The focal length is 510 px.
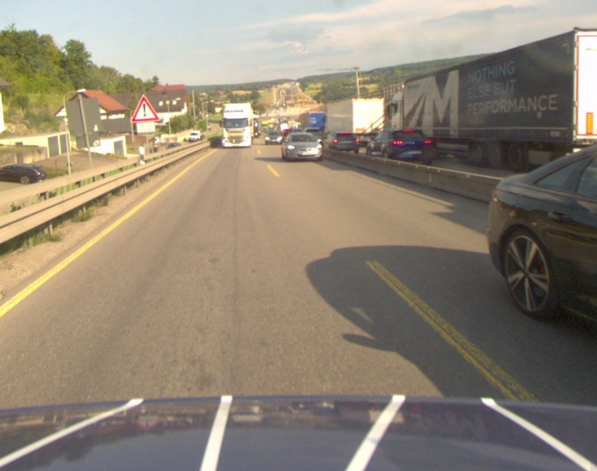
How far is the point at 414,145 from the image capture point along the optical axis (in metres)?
19.6

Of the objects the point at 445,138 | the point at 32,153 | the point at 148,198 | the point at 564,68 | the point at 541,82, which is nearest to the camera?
the point at 148,198

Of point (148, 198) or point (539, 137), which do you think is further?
point (539, 137)

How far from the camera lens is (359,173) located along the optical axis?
60.8ft

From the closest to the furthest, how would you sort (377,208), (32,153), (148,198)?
(377,208), (148,198), (32,153)

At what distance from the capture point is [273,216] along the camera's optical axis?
1004 cm

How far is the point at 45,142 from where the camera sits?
48.4 meters

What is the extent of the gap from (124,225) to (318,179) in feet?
27.5

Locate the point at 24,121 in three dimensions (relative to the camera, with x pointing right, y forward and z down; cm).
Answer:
(-3478, 5856, -1385)

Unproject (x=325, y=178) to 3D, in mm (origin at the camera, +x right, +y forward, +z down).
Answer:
(776, 17208, -1925)

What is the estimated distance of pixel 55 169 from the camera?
135ft

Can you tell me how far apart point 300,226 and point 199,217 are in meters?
2.34

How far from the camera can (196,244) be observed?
25.4ft

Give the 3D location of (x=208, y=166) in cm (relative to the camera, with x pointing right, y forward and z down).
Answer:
(-450, 2418, -331)

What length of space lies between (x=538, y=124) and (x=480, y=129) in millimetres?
3347

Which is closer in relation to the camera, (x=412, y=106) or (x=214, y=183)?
(x=214, y=183)

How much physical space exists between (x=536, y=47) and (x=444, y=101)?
261 inches

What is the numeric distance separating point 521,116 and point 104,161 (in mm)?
44878

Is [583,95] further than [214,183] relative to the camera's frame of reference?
No

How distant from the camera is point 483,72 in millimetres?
18633

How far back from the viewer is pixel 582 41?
13390 mm

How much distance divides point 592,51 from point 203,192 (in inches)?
422

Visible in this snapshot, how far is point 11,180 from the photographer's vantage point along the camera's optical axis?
3810cm
